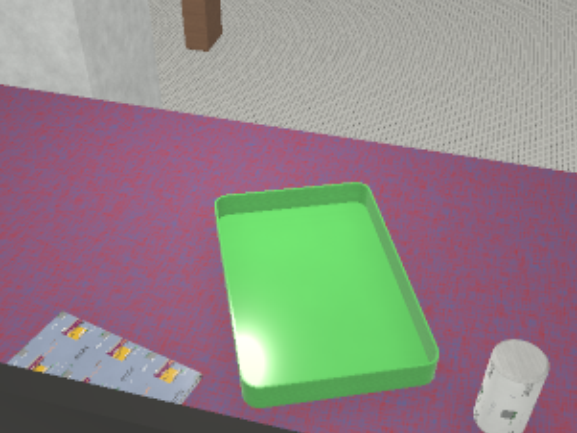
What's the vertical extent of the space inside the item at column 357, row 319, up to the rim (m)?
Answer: 0.040
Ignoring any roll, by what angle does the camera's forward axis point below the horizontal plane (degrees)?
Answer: 39
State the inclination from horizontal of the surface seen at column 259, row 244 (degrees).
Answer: 0
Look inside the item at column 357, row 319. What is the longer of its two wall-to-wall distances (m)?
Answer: 0.400
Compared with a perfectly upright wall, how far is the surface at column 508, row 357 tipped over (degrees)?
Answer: 89
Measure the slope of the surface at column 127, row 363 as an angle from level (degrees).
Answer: 0
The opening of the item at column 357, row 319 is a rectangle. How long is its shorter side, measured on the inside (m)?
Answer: 0.258
